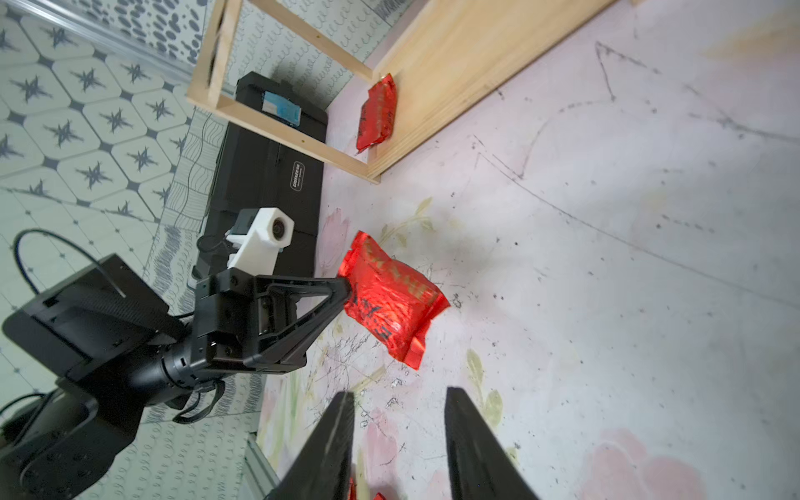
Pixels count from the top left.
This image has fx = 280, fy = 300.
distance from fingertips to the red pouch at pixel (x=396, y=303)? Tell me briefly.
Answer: About 9.9 centimetres.
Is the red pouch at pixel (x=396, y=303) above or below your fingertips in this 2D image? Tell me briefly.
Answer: The red pouch at pixel (x=396, y=303) appears above the fingertips in the 2D image.
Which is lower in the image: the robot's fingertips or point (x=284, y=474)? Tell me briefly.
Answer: In the image, point (x=284, y=474) appears lower than the robot's fingertips.
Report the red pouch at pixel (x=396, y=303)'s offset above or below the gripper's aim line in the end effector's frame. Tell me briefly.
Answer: Move the gripper 3.3 centimetres down.
